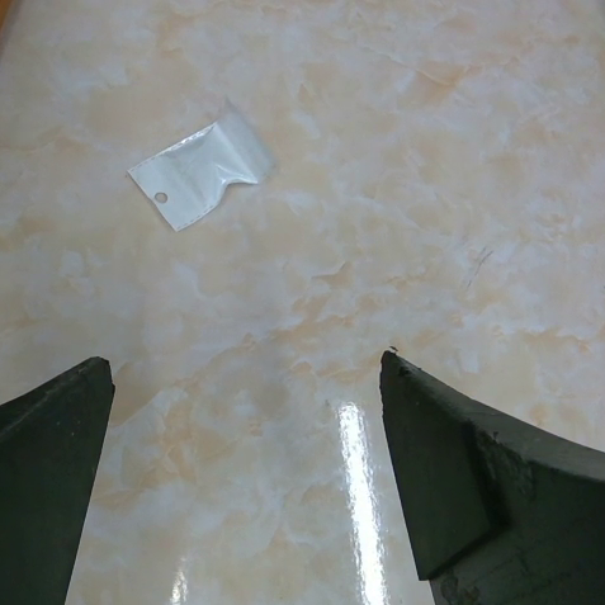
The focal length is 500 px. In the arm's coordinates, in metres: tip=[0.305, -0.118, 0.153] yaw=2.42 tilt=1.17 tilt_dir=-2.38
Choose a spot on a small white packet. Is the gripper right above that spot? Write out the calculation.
Small white packet: pixel (187, 178)
Spot straight below the gripper: (199, 407)
Error right in the image ≈ -0.012 m
Error up in the image ≈ 0.138 m
Image right, in the arm's axes = (cos(yaw), sin(yaw)) = (cos(2.42), sin(2.42)) = (-0.751, 0.661)
Image up, in the arm's axes = (-sin(yaw), cos(yaw)) = (-0.661, -0.751)
Move = error right × image right + error up × image up = -0.012 × (-0.751, 0.661) + 0.138 × (-0.661, -0.751) = (-0.082, -0.112) m
Target = tip + move = (0.305, -0.118) + (-0.082, -0.112) = (0.223, -0.230) m
Length of the move = √((-0.082)² + (-0.112)²) = 0.139 m
Lined up (within 0.02 m)? 0.139 ≥ 0.02, so no
